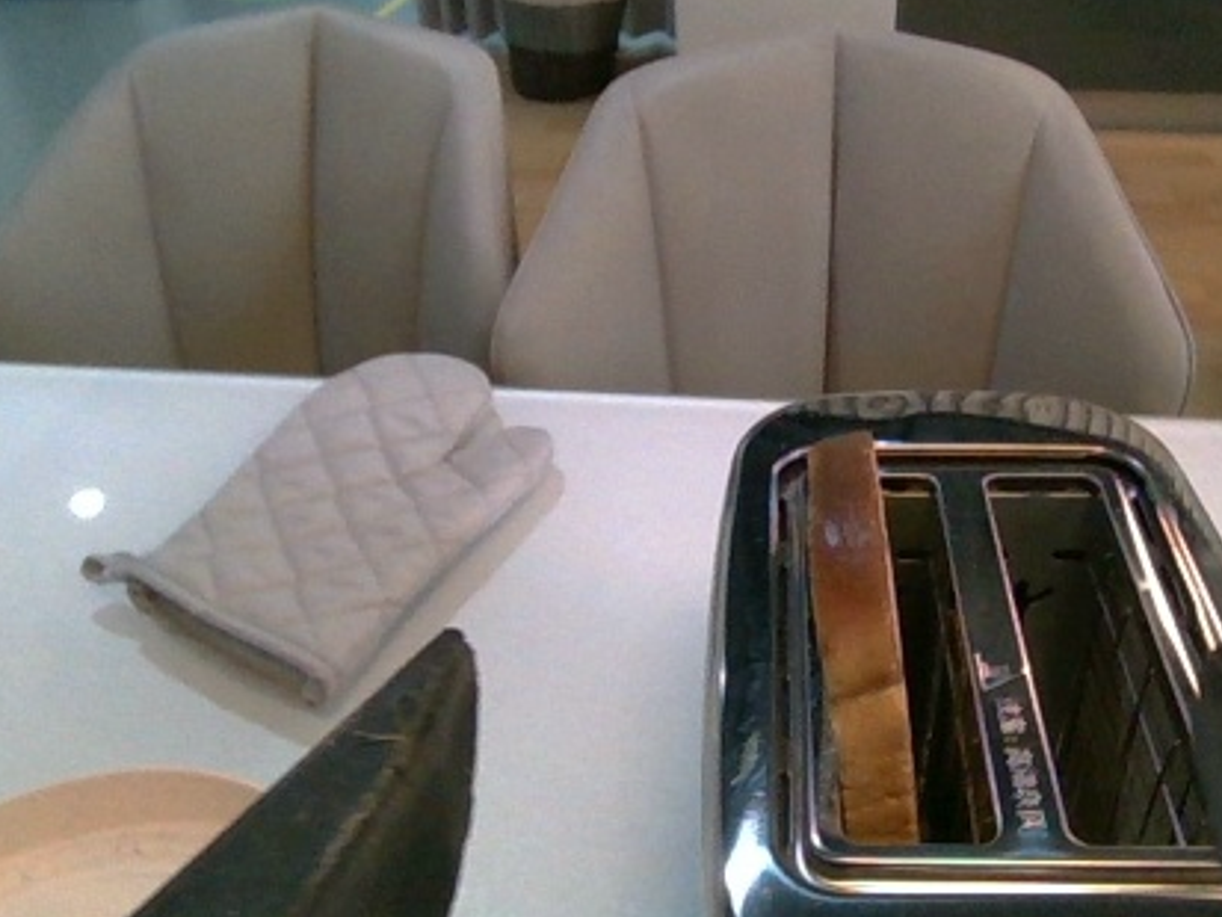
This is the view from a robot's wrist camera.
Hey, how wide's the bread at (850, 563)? 2.1 centimeters
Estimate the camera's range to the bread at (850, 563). 33.6 centimeters
